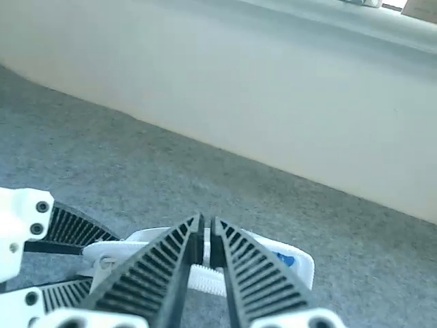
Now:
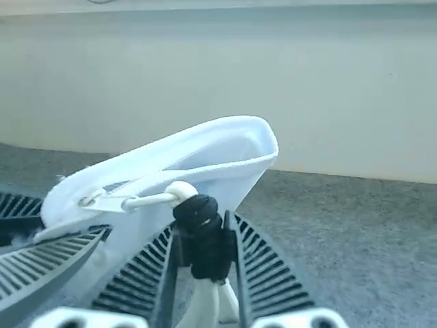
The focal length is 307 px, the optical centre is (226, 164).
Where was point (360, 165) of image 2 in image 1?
[345, 181]
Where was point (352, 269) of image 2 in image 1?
[315, 269]
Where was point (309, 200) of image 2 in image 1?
[294, 201]
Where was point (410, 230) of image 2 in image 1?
[371, 248]
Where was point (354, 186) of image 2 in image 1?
[335, 198]
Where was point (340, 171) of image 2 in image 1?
[326, 182]
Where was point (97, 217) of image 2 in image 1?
moved
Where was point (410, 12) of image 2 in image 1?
out of view
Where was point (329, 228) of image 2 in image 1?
[305, 230]
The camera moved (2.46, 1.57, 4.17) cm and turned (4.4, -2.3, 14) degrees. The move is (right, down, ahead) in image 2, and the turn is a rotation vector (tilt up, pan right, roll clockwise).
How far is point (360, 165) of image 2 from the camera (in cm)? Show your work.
Same point in image 1: (345, 181)
Lens distortion: small
Without the rotation = (345, 181) rotated by (-4.4, 2.3, -14) degrees = (363, 174)
Parallax in y = 174 − 165 = 9 px, too small to triangulate
Depth by eye ≈ 50.5 cm
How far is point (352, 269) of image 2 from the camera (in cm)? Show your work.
Same point in image 1: (315, 269)
Lens distortion: small
Without the rotation = (315, 269) rotated by (-4.4, 2.3, -14) degrees = (358, 270)
Parallax in x = 358 − 352 = 6 px, too small to triangulate
Depth by eye ≈ 33.3 cm
